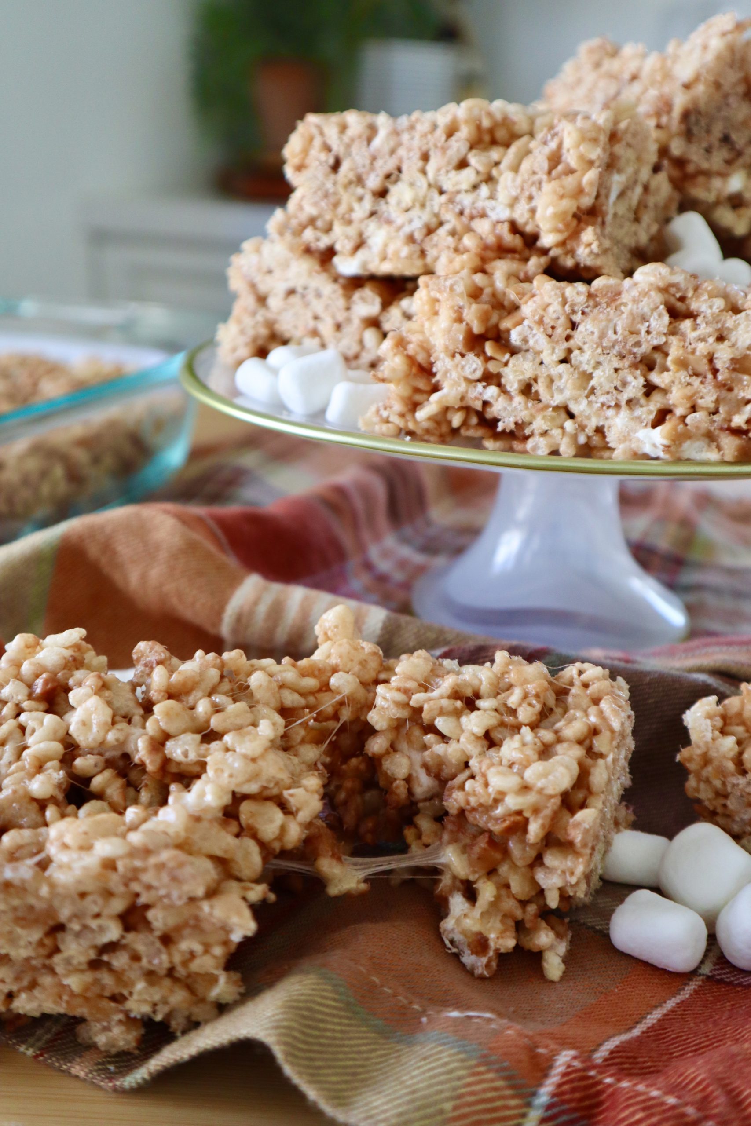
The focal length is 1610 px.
Is it the case that the cake stand pedestal base lies farther from the camera than the terracotta flower pot? Answer yes or no.

no

Can you see whether the surface at (445,722) or the surface at (658,510) is farther from the camera?

the surface at (658,510)

How far is the surface at (212,813) from where the picture was taken, in centimeters?

41 centimeters

distance camera the surface at (239,594)
I need it in centimeters.

56 centimeters

Find the distance between the cake stand pedestal base located at (554,571) and the terracotta flower pot located at (284,99). I need it in centimeters.

90 centimeters

